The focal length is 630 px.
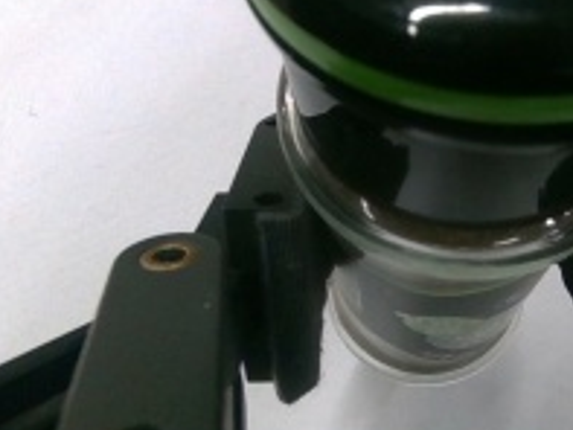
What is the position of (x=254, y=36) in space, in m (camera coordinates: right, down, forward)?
(-0.010, -0.061, 0.221)

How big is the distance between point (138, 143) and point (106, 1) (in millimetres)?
64

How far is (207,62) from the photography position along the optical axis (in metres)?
0.220

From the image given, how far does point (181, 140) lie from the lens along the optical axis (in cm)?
20.8

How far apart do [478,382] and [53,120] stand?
157 millimetres

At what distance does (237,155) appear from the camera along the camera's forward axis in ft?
0.660

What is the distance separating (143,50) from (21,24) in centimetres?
4.8

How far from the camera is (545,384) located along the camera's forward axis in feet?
0.501

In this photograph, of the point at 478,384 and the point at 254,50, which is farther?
the point at 254,50

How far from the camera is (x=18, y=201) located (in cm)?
20.9

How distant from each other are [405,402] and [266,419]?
36mm

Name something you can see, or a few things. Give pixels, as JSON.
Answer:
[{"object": "small jar", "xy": [469, 251]}]

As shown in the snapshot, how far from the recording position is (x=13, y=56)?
0.773 ft

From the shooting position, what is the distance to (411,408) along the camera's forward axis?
0.158 meters

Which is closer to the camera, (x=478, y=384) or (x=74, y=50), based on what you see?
(x=478, y=384)

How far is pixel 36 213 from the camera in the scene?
20.6 centimetres

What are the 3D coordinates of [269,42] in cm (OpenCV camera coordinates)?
(-0.5, -5.9, 21.9)
